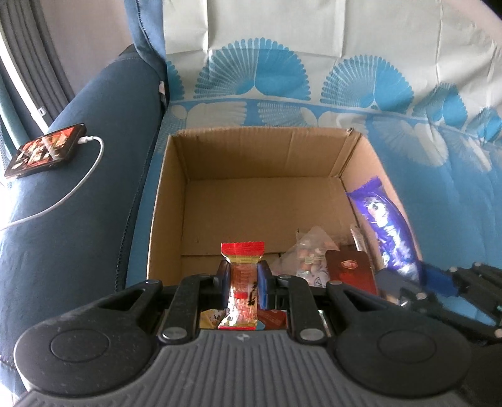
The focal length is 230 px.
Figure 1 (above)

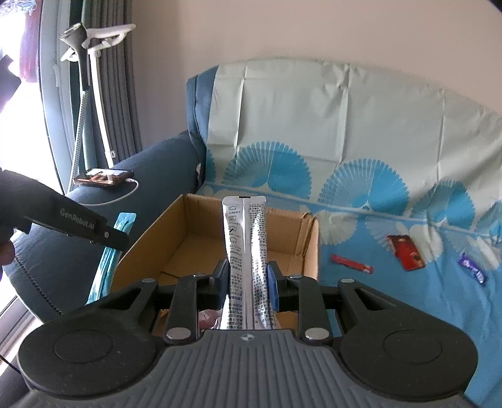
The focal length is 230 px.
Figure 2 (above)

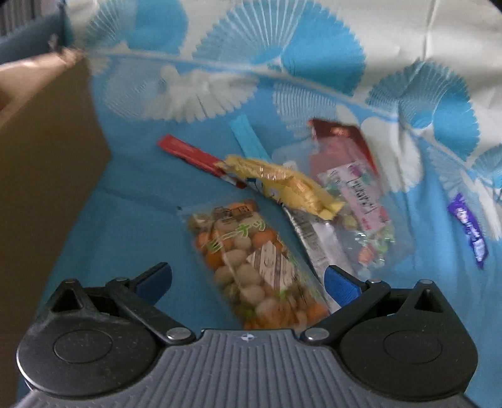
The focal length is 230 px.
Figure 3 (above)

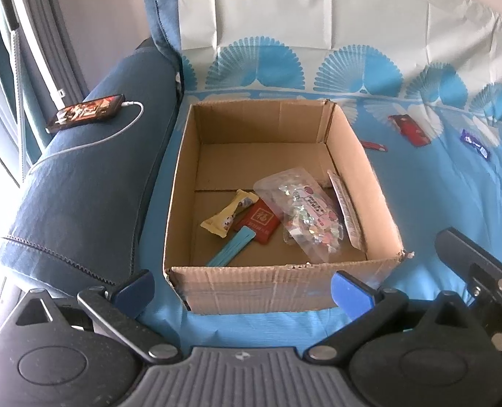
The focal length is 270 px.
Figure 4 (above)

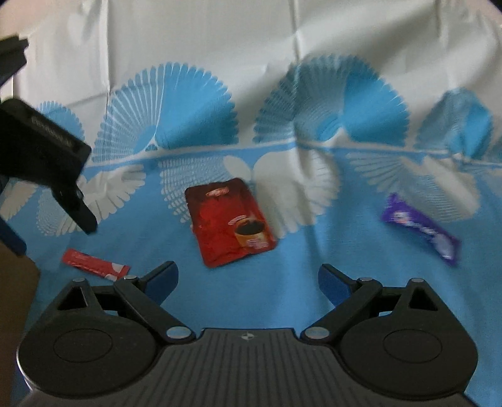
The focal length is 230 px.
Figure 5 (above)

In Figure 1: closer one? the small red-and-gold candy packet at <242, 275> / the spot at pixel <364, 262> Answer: the small red-and-gold candy packet at <242, 275>
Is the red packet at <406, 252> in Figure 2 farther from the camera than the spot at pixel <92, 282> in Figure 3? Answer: yep
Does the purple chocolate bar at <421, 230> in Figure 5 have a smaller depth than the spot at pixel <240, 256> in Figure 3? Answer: nope
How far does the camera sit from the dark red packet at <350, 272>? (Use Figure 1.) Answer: 254 millimetres
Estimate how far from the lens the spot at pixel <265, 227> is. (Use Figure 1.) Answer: 338 millimetres
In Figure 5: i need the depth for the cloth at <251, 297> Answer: 198 millimetres
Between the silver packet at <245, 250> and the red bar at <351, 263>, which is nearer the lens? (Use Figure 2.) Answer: the silver packet
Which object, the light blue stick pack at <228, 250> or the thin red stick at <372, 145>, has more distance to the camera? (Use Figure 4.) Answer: the thin red stick
